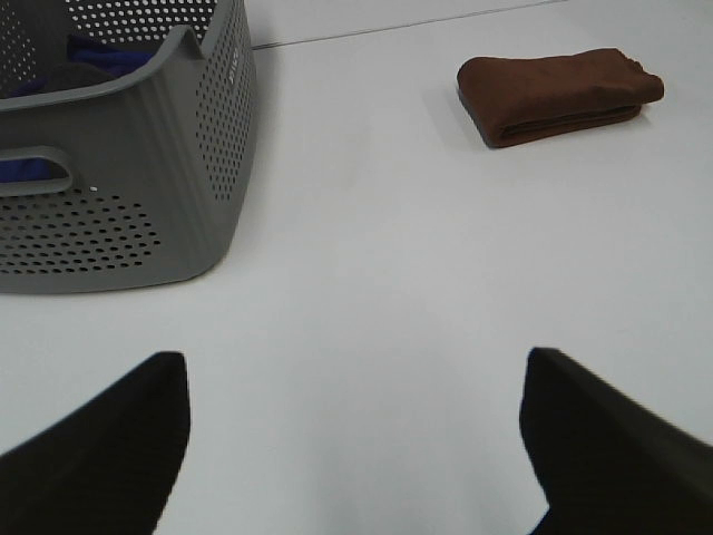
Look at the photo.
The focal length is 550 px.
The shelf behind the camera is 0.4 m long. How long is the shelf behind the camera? The shelf behind the camera is 0.4 m long.
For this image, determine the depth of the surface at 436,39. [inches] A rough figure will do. 27
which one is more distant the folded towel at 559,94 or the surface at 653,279 folded towel at 559,94
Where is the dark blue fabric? In the grey basket.
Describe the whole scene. A white surface fills most of the view, with a grey perforated basket holding dark blue fabric at the upper left and a folded brown cloth at the upper right. Two black gripper fingers reach in from the bottom corners, and the space between them is empty.
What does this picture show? A robot's or hand-held gripper's view of a white table with a grey laundry basket and a folded brown cloth on it.
